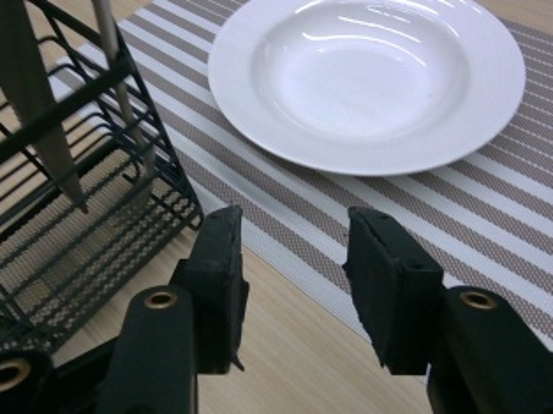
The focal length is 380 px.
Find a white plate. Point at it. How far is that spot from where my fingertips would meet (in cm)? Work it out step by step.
Where the fingertips would meet: at (291, 233), depth ≈ 11.2 cm
White plate: at (370, 87), depth ≈ 28.4 cm
Ahead = object depth − fingertip depth = 28.4 − 11.2 = 17.2 cm
Right of the fingertips ≈ 7.2 cm
Down from the fingertips ≈ -9.9 cm
Distance = √(ahead² + right² + down²) = √(17.2² + 7.2² + (-9.9)²) = 21.1 cm
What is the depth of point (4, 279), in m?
0.233
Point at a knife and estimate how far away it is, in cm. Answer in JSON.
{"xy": [9, 41], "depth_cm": 16.1}
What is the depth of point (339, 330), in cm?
20.4
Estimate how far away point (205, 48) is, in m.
0.336
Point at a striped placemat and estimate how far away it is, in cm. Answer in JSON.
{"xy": [520, 215], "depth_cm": 22.9}
